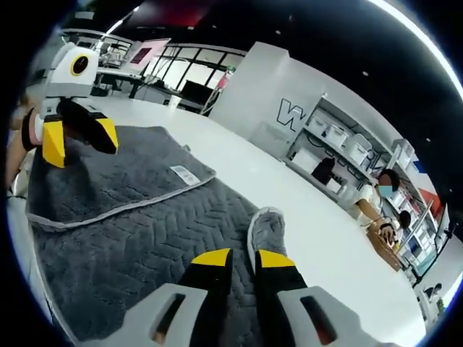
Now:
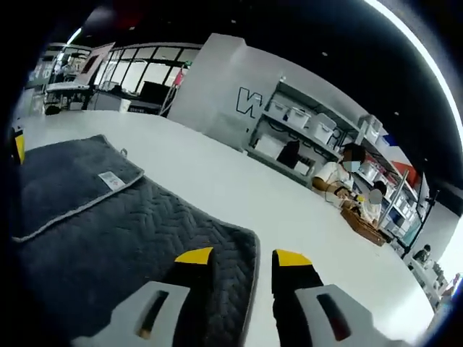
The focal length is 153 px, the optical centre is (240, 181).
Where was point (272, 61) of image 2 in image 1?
[314, 75]
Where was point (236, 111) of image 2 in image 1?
[276, 122]
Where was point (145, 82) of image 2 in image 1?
[187, 81]
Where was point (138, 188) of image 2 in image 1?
[211, 187]
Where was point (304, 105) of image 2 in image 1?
[342, 124]
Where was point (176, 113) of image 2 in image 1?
[218, 115]
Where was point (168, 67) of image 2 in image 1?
[211, 70]
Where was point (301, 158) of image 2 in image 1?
[334, 176]
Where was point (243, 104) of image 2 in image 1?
[284, 115]
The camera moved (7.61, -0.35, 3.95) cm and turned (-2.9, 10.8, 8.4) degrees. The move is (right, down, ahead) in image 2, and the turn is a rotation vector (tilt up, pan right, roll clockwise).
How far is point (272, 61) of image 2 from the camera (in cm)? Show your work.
Same point in image 1: (314, 75)
Lens distortion: too large to triangulate
Estimated depth ≈ 217.1 cm
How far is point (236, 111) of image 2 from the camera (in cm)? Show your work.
Same point in image 1: (276, 122)
Lens distortion: too large to triangulate
Estimated depth ≈ 256.6 cm
